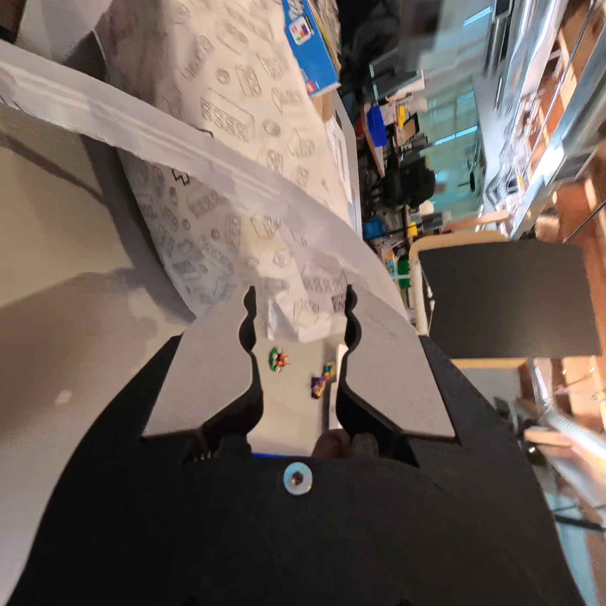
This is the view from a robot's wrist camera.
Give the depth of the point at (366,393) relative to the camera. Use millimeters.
Somewhere near 71 millimeters.
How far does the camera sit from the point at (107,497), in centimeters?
Depth: 5.1 centimeters.
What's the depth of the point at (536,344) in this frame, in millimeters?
Approximately 588 millimeters.
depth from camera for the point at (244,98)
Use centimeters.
Looks like 14.7 centimeters.
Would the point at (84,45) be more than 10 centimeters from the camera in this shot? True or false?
true
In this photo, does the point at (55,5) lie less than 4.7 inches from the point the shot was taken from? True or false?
false
